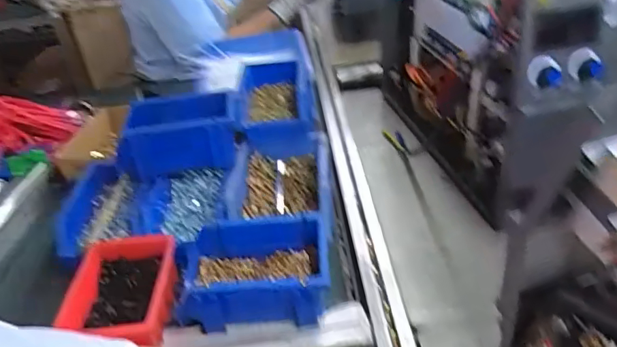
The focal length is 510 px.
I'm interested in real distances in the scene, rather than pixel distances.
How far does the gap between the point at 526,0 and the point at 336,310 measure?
0.385 m

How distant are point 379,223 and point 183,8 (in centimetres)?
79.6

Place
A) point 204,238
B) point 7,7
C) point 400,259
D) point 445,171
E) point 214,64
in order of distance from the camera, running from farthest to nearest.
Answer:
1. point 7,7
2. point 214,64
3. point 445,171
4. point 400,259
5. point 204,238

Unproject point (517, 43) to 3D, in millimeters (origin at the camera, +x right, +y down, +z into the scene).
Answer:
(234, -146, 577)

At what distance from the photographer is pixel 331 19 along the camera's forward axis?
1.377 meters

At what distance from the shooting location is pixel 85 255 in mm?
595

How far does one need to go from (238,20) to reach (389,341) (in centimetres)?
94.3

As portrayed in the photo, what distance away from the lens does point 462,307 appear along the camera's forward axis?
1.852ft

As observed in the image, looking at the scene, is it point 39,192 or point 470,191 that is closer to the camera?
point 470,191

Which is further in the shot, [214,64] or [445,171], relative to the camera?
[214,64]

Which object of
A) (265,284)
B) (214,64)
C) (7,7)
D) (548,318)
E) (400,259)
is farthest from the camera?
(7,7)

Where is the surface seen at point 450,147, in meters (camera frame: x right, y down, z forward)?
(0.230, -0.041, 0.834)

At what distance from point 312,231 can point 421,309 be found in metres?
0.151

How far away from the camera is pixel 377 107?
3.136ft

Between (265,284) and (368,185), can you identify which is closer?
(265,284)

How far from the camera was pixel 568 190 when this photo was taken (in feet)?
1.209

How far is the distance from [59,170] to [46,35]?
2078 millimetres

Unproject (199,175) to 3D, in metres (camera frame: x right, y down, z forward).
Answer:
(-0.150, 0.002, 0.705)

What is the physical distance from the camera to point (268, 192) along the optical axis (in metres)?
0.681

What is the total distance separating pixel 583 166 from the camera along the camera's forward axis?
35.5 cm

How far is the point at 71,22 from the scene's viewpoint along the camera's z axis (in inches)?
70.68

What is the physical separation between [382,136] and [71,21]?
1.404m

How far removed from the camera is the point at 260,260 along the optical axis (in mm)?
590
